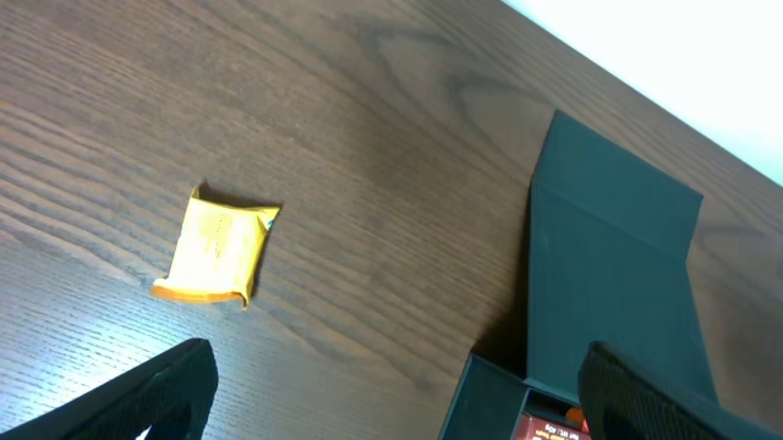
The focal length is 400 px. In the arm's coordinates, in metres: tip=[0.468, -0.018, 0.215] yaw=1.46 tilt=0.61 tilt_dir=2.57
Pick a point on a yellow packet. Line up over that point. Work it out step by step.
Yellow packet: pixel (224, 230)
Going straight down, the gripper lands at: (305, 286)
Error right in the picture: about -0.059 m
Error up in the picture: about 0.041 m
Picture right, in the arm's axes = (cos(yaw), sin(yaw)) = (cos(1.46), sin(1.46)) = (0.111, 0.994)
Picture up, in the arm's axes = (-sin(yaw), cos(yaw)) = (-0.994, 0.111)
Move = error right * picture right + error up * picture up = -0.059 * (0.111, 0.994) + 0.041 * (-0.994, 0.111) = (-0.047, -0.054) m
New position = tip + move = (0.468, -0.018) + (-0.047, -0.054) = (0.421, -0.072) m
Distance to move = sqrt((-0.047)^2 + (-0.054)^2) = 0.072 m
Lined up already (within 0.02 m)? 0.072 >= 0.02, so no
